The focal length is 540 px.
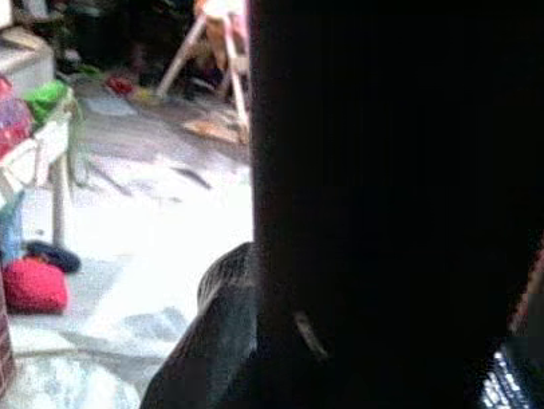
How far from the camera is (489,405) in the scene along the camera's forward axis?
62 mm

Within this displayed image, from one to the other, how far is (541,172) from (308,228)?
0.085 feet

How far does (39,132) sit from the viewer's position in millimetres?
1235

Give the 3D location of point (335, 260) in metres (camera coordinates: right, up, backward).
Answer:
(0.007, -0.006, -0.062)

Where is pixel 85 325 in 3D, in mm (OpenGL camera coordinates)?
(-437, -283, -1275)

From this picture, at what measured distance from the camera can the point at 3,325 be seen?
1.043 metres

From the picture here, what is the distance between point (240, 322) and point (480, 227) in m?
0.031

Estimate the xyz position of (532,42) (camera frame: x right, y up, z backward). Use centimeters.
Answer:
(2.5, 1.5, -5.2)

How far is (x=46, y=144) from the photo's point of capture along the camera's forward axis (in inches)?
49.71

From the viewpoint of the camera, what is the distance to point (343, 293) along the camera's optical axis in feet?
0.205

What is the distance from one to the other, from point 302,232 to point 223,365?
0.059 feet

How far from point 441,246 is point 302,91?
22 mm

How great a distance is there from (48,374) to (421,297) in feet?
3.995

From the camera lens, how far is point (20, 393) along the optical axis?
42.21 inches

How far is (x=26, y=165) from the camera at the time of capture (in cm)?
117.0

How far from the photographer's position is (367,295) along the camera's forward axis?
6.2 centimetres

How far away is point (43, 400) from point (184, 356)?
115.1cm

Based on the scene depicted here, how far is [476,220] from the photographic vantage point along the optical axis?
0.058m
